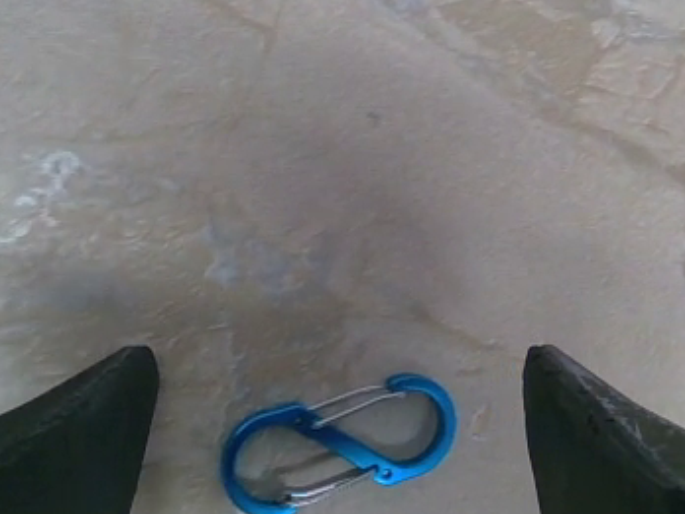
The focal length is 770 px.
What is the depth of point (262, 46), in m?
0.160
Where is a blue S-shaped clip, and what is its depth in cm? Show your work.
Pixel: (298, 416)
Edges: (223, 480), (453, 408)
Apparent size = sqrt((453 - 223)^2 + (480 - 408)^2) = 241 px
Actual size: about 5.1 cm
Distance = focal length * actual size / apparent size = 770 * 5.1 / 241 = 16.3 cm
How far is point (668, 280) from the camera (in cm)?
19.3
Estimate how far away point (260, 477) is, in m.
0.160
